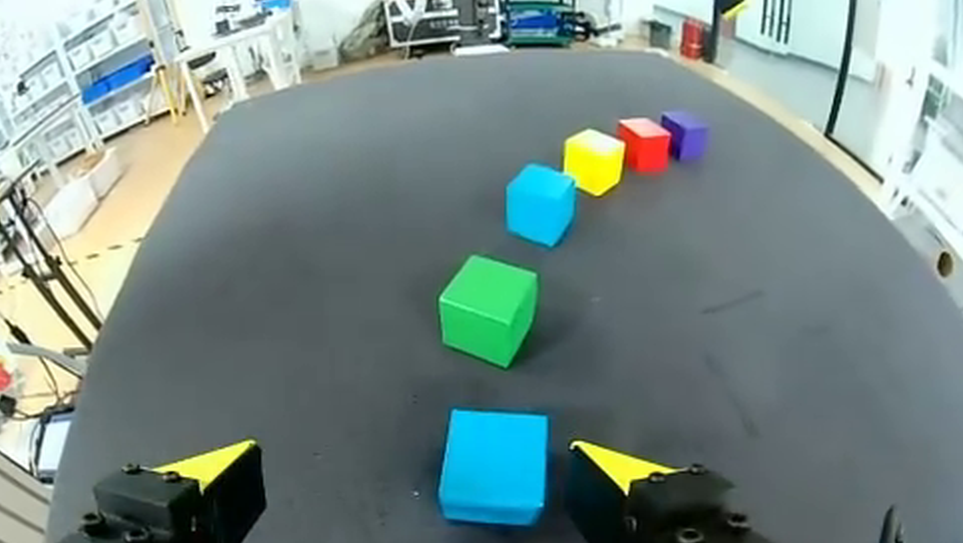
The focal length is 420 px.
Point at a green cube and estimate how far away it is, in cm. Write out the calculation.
Position in the image: (489, 296)
Edges: (468, 354), (503, 265)
Size in the image = sqrt((503 - 468)^2 + (354 - 265)^2) = 96 px
Real size ≈ 3.9 cm
Distance = focal length * real size / size in the image = 420 * 3.9 / 96 = 17.1 cm
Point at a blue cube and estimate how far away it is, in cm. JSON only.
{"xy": [493, 456], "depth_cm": 11.6}
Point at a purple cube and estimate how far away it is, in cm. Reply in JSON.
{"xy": [688, 134], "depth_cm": 26.3}
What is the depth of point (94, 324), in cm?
109.0
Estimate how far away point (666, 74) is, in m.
0.438
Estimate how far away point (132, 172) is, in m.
2.492
